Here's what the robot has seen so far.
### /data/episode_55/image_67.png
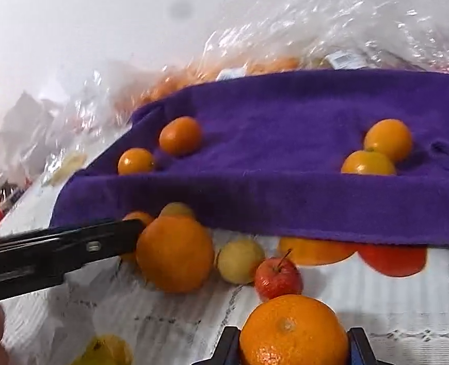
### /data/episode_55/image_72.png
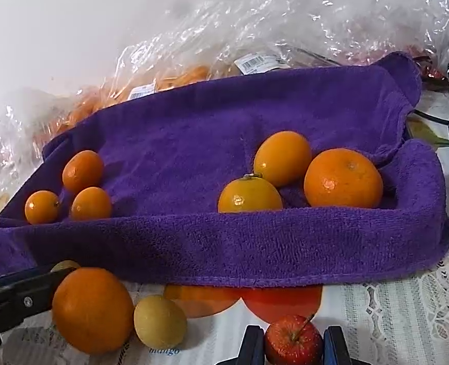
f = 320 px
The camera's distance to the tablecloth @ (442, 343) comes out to 9 centimetres.
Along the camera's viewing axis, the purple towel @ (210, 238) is 14 centimetres out.
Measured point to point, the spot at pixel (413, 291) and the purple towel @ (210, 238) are 10 centimetres apart.
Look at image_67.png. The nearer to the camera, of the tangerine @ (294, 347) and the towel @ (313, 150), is the tangerine.
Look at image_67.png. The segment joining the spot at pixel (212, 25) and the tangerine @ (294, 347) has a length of 49 centimetres.
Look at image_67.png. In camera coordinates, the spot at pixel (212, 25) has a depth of 47 centimetres.
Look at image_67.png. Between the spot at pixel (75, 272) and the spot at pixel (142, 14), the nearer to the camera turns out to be the spot at pixel (75, 272).
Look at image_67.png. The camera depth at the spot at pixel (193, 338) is 14 centimetres.
